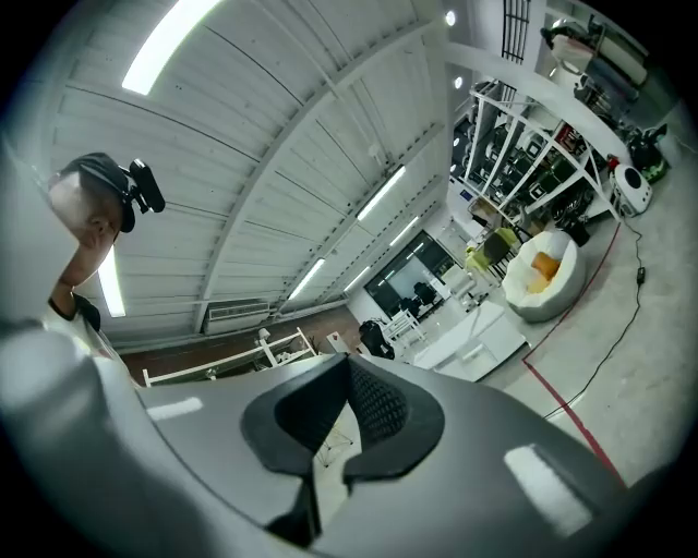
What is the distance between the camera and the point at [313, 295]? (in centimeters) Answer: 523.9 cm
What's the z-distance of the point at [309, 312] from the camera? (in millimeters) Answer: 4802 mm
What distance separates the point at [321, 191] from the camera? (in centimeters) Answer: 227.2 cm
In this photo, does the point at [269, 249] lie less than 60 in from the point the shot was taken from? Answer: No
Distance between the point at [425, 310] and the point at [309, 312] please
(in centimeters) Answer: 356.8 cm
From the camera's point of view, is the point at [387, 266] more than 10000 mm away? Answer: No
